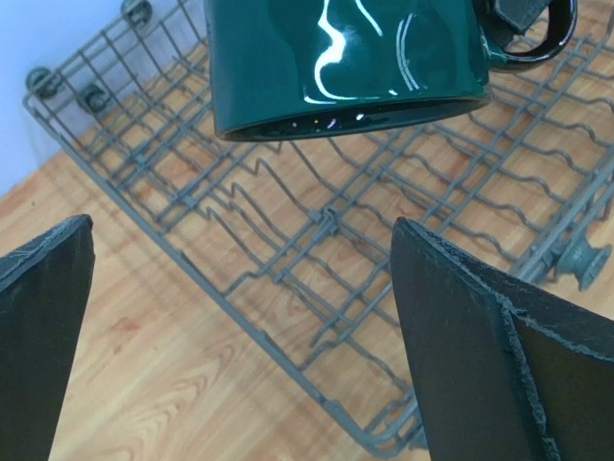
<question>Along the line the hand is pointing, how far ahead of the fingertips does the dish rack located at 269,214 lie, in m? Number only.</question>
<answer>0.199</answer>
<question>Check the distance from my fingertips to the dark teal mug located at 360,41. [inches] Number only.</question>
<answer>2.4</answer>
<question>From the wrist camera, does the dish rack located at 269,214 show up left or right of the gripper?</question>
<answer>right</answer>
